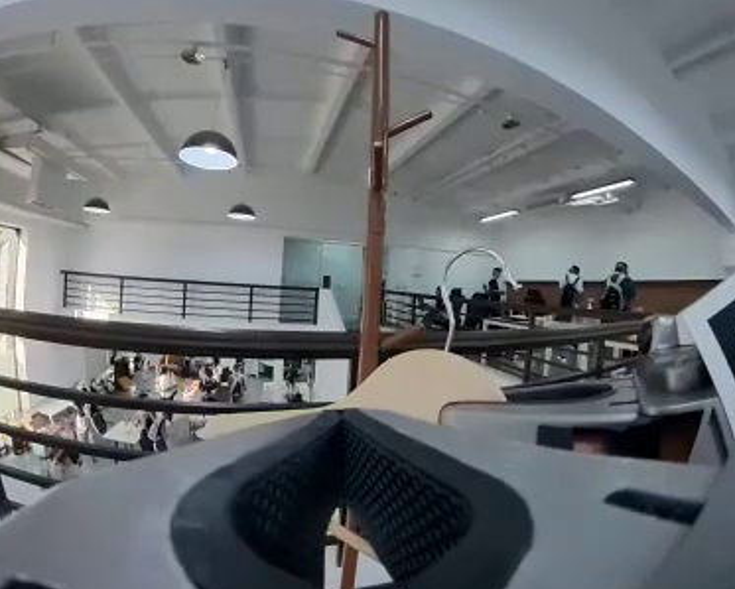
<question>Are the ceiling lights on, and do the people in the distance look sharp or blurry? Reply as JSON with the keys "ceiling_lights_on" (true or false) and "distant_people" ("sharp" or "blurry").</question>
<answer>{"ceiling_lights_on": true, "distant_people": "blurry"}</answer>
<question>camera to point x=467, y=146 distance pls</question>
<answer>about 4.93 m</answer>
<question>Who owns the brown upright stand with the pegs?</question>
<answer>I can't tell from the photo who owns it.</answer>
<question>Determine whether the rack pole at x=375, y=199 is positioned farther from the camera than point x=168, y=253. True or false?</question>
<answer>false</answer>
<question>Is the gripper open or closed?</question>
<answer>Closed, with its tips together</answer>
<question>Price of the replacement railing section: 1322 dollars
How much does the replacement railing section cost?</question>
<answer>The replacement railing section costs 1322 dollars.</answer>
